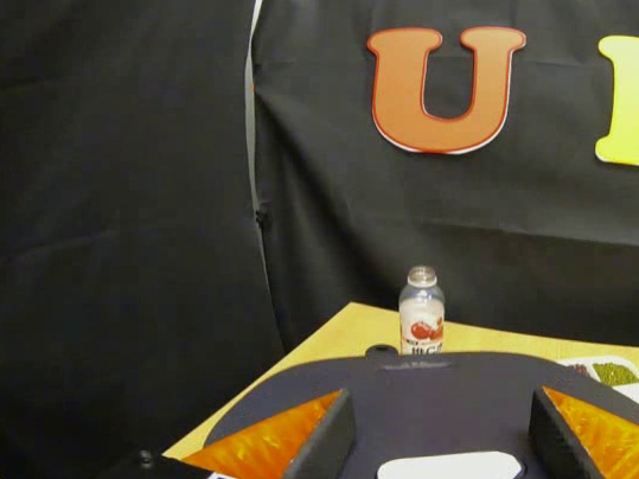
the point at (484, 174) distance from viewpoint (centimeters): 62.3
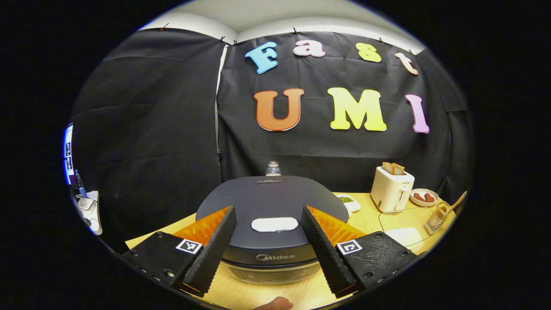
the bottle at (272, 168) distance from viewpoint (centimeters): 51.8
